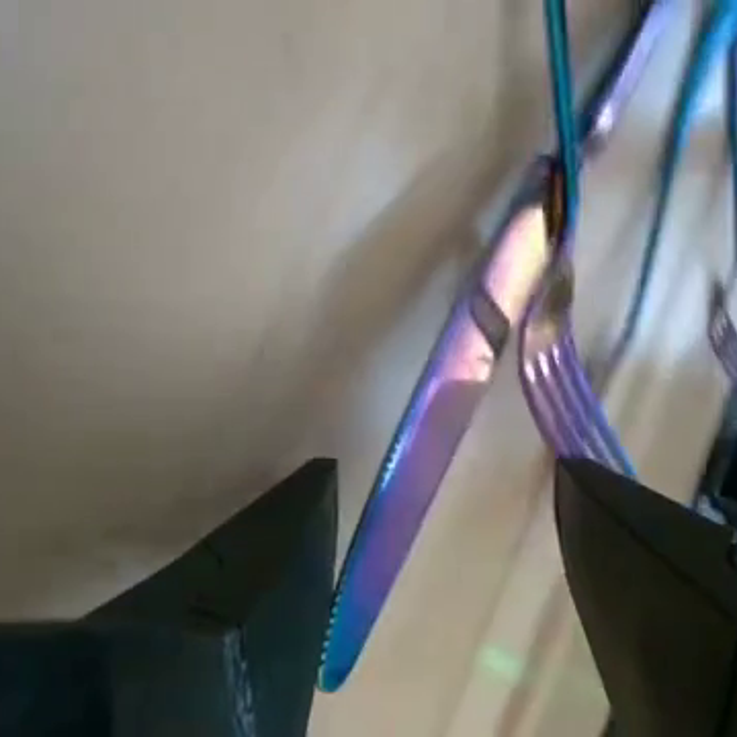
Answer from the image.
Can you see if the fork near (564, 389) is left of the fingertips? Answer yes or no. No
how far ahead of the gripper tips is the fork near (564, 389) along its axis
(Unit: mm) 70
